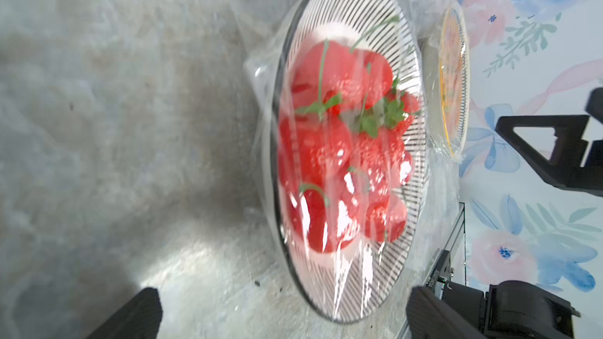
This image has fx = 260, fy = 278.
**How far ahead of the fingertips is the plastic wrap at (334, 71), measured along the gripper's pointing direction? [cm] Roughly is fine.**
8 cm

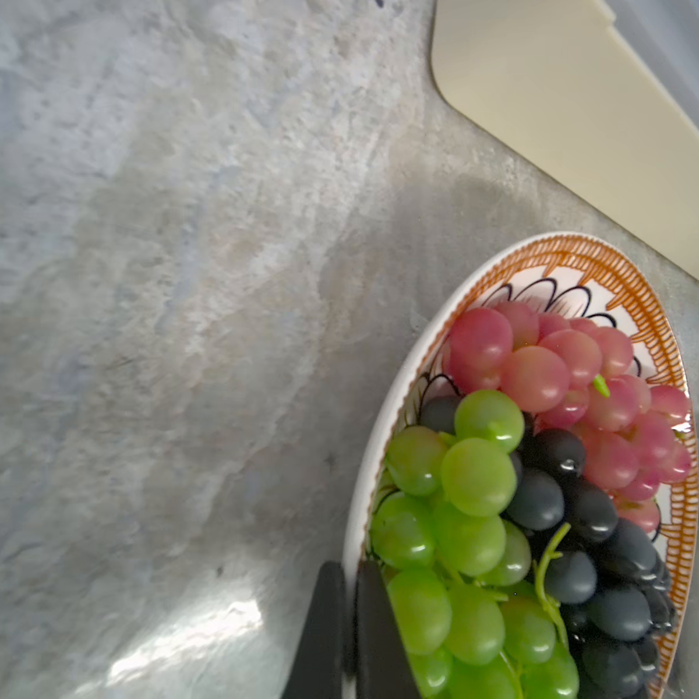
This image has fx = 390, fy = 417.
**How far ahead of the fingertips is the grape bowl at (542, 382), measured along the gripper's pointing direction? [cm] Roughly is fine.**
4 cm

